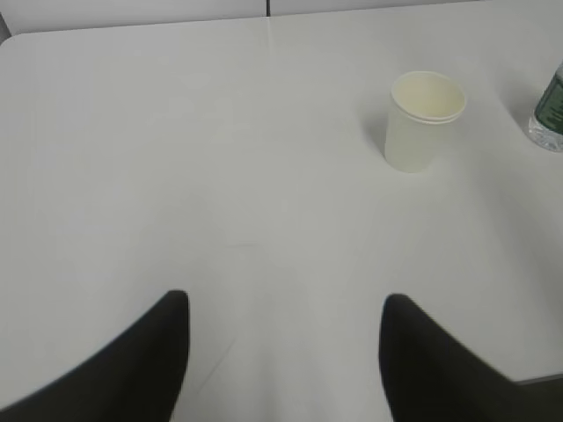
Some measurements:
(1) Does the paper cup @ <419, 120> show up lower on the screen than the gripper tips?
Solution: No
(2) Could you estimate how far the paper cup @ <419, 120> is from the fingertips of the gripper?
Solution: Approx. 12.2 inches
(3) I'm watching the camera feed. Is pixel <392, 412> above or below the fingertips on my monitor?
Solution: Below
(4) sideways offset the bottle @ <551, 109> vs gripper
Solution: Right: 10.1 inches
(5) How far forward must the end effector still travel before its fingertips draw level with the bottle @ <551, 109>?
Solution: Approx. 12.9 inches
